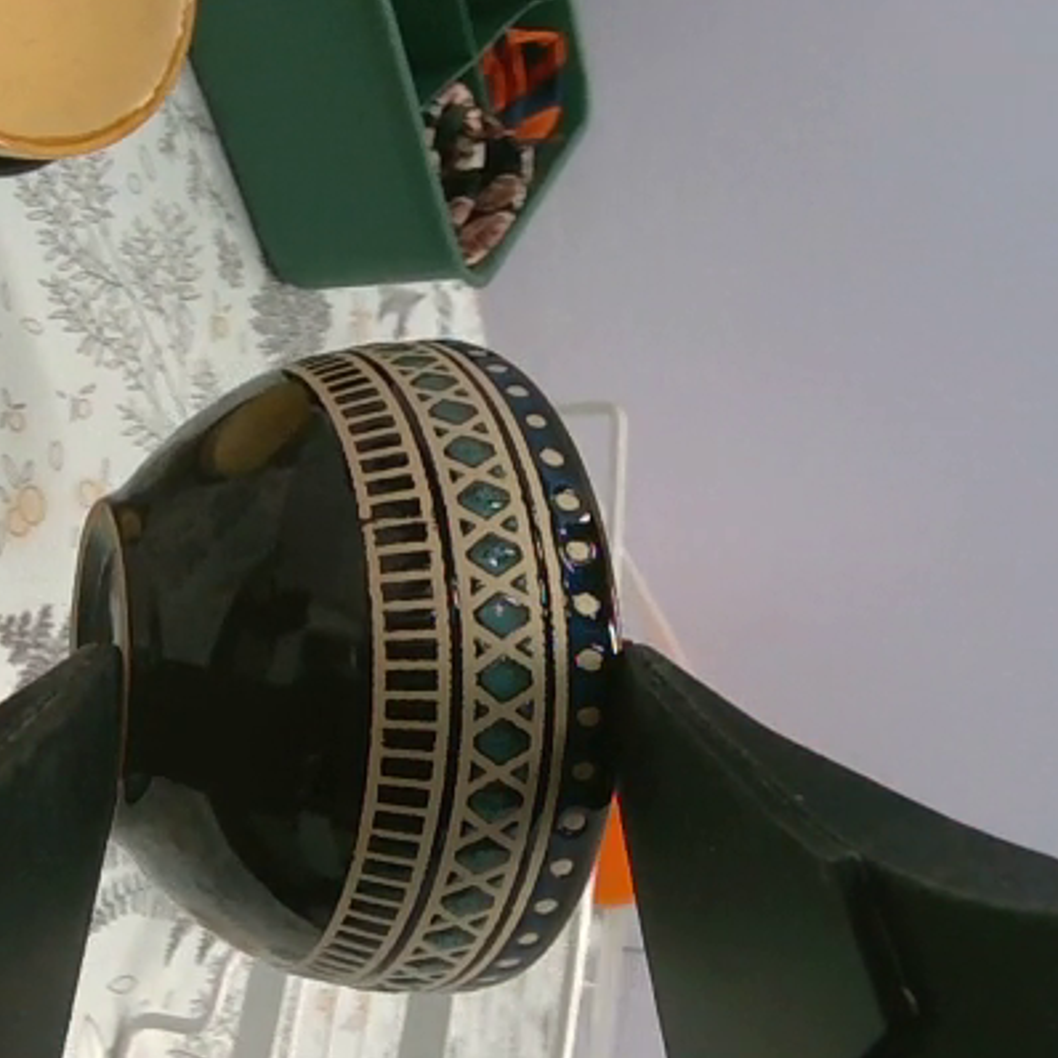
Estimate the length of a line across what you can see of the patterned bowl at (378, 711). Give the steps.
Real size: about 9.3 cm
Edge pixels: (324, 354), (373, 987)
Size in pixels = sqrt((373 - 324)^2 + (987 - 354)^2) = 635 px
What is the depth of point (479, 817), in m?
0.134
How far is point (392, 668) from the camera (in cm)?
13.2
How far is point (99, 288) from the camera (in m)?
0.331
